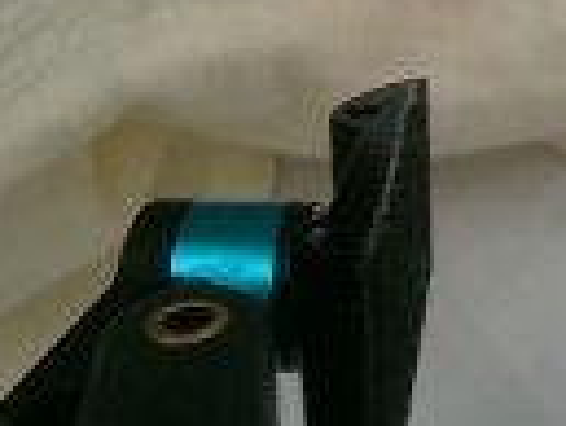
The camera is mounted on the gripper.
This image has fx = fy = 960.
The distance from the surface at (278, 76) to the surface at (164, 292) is 9 centimeters.
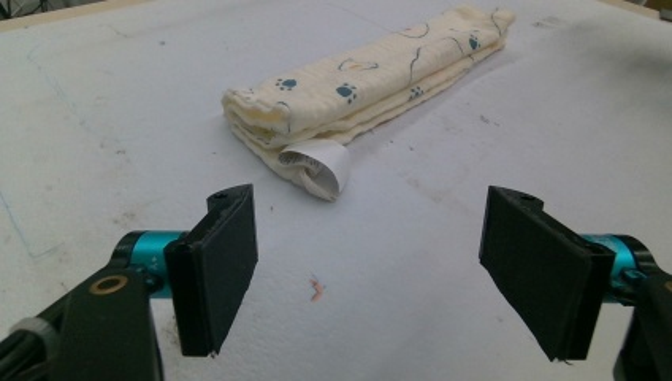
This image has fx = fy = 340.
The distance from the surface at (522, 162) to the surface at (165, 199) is 23 centimeters.
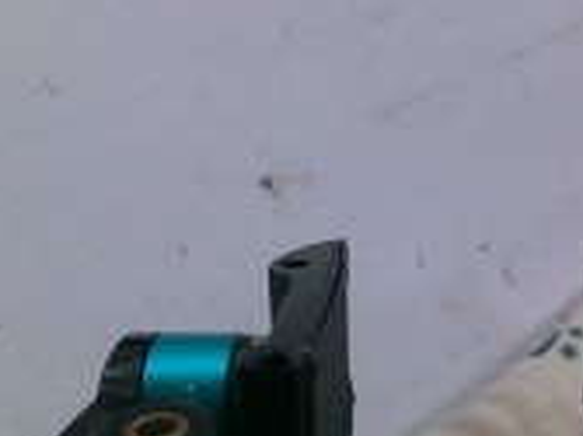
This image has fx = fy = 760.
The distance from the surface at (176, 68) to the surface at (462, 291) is 9 centimeters.
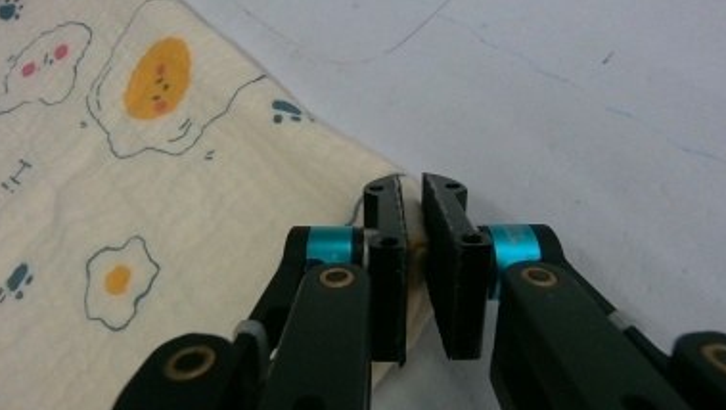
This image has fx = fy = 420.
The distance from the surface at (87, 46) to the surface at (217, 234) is 14 centimeters.
